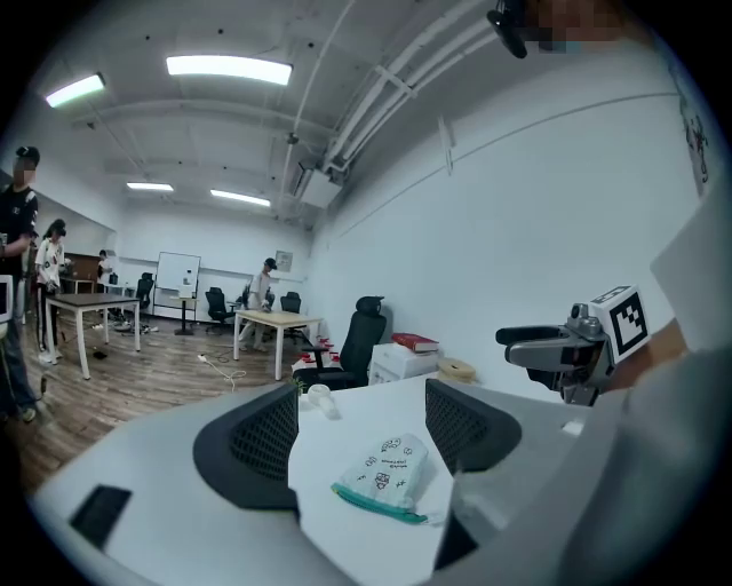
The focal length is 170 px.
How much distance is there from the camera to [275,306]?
445.3cm

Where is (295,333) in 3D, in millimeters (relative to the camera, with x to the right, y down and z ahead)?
(-1768, 979, 4148)

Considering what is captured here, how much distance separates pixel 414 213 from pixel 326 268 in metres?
2.23

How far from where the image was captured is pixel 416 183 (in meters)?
1.33

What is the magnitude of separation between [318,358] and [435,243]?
136.3 centimetres

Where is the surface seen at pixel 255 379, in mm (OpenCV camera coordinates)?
(-1386, 1067, 1845)

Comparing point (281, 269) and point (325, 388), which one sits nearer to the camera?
point (325, 388)

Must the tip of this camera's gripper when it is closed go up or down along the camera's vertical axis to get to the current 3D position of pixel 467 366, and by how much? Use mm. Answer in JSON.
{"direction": "down", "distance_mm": 308}

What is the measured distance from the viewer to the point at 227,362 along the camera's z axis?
206.4cm

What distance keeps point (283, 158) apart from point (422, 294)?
11.161ft

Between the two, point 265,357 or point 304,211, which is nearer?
point 265,357

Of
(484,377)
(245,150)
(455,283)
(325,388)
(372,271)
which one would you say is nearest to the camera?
(325,388)

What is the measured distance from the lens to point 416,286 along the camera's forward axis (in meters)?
1.24

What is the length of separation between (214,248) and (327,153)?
3839 millimetres

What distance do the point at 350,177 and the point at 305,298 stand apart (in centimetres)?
312.0

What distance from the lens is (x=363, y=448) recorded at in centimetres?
33.2

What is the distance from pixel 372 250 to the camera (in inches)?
72.57

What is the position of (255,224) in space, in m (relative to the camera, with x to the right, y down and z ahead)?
(-3.006, -1.918, 4.087)

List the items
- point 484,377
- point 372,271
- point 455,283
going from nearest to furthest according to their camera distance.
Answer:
1. point 484,377
2. point 455,283
3. point 372,271

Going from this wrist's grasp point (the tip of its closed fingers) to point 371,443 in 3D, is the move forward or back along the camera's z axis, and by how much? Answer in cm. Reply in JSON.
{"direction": "forward", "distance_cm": 24.0}

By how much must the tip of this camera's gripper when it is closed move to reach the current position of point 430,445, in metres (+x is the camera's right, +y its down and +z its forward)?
(0.157, 0.330, 0.232)

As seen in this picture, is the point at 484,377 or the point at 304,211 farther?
the point at 304,211

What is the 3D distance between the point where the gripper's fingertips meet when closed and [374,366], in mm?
1048

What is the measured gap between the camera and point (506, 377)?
64.1cm

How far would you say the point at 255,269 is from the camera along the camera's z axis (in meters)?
4.17

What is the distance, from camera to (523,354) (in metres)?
0.14

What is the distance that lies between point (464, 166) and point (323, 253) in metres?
3.09
